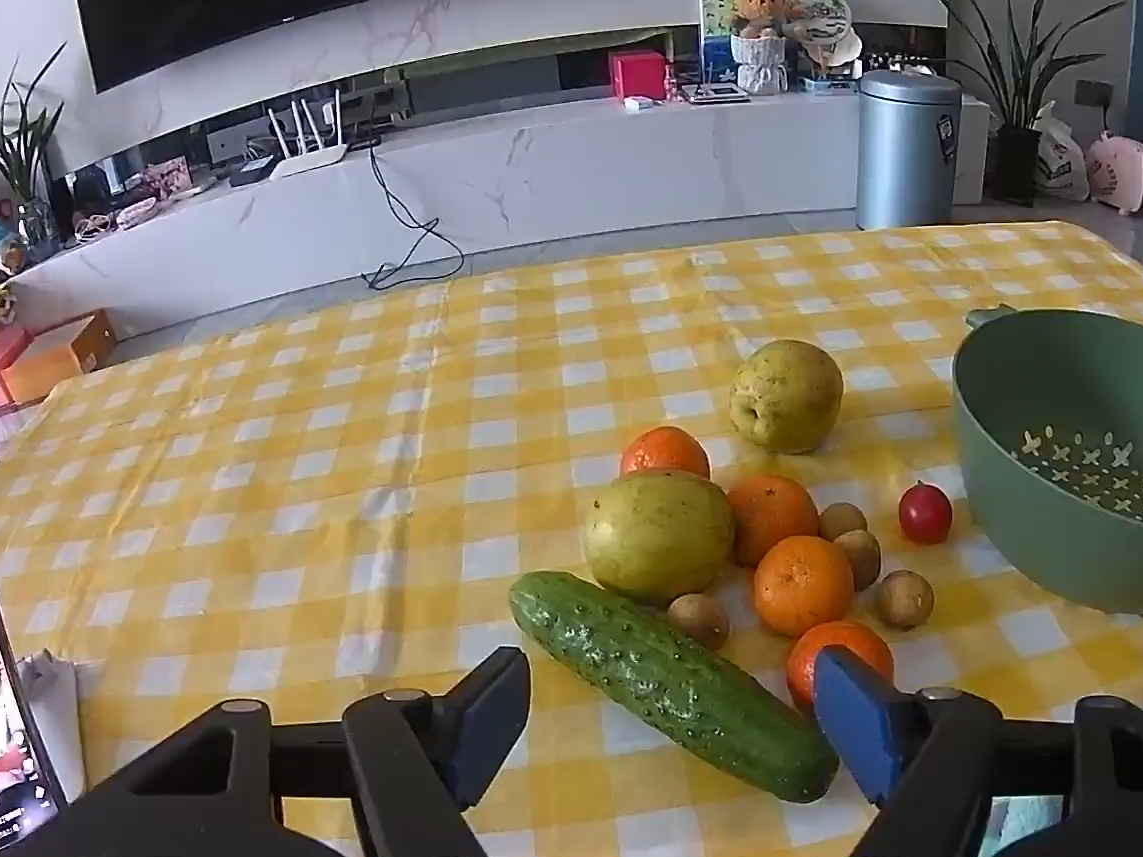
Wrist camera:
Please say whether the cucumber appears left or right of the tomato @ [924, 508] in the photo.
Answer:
Left.
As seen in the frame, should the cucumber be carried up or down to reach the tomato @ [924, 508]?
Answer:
Up.
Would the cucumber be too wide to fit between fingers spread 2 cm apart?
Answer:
Yes.
